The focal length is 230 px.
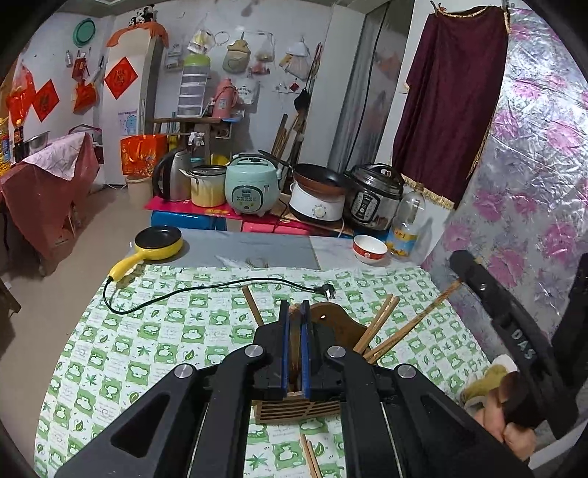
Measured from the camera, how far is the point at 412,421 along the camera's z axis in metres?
0.044

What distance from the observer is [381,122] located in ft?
6.456

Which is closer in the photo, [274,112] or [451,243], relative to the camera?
[451,243]

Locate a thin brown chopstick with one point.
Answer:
(293, 353)

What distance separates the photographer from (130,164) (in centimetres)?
140.0

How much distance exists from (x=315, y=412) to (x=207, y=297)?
0.326 m

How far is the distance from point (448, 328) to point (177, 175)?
1092mm

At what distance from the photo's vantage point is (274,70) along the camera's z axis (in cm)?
167.2

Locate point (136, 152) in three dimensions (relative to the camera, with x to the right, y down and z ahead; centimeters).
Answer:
(-127.7, -78.9, 135.8)

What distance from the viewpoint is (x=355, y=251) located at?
0.720 metres

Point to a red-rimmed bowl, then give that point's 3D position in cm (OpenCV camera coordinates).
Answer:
[369,248], at (24.3, -0.6, 71.7)

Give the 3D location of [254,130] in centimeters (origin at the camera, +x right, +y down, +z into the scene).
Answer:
(-41.9, -122.4, 205.5)

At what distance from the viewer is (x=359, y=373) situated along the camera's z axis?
67mm

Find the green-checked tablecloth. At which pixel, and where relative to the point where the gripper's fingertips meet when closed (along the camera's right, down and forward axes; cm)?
[165, 330], offset (-24.5, 11.7, 22.9)

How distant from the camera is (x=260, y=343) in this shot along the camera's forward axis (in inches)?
3.45

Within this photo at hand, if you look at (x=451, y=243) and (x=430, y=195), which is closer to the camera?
(x=451, y=243)

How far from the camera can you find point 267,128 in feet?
6.751

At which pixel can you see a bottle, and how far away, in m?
(406, 224), 0.730 m

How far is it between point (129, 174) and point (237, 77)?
1334 mm

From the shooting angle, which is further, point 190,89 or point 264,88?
point 264,88

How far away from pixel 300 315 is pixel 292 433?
27.7 centimetres

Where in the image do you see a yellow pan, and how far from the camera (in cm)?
[158, 239], 56.7 cm

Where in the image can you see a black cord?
(203, 287)
